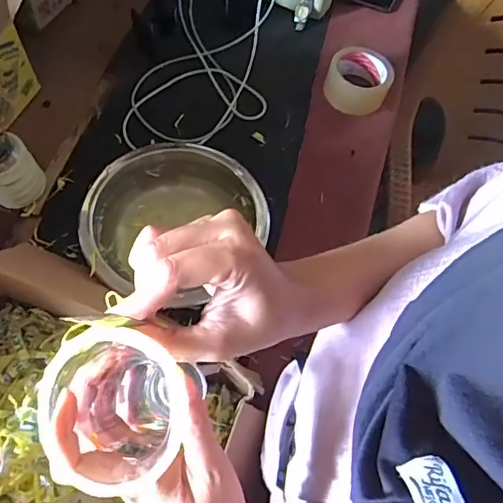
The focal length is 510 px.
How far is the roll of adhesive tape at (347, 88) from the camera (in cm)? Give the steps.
Opposite edges: (323, 81), (393, 81)
Actual size ≈ 11.2 cm
Size in pixels = 393 - 323 = 70 px
Distance from the camera = focal length * actual size / size in pixels = 510 * 11.2 / 70 = 81.6 cm
